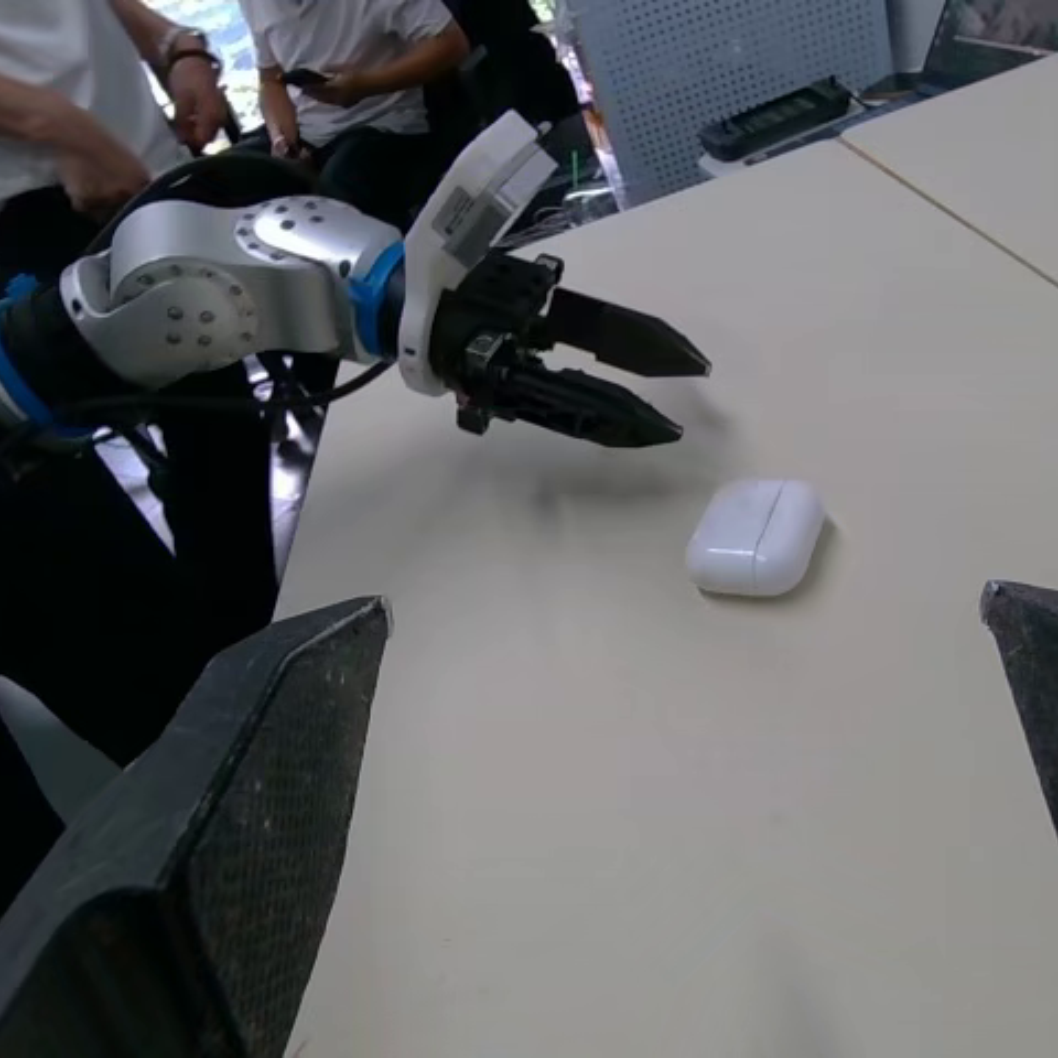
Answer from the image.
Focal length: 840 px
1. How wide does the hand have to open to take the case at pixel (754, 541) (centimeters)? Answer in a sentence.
The span of the case at pixel (754, 541) from edge to edge is 4.6 cm.
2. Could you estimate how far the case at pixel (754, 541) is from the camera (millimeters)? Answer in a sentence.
The camera is separated from the case at pixel (754, 541) by 309 mm.
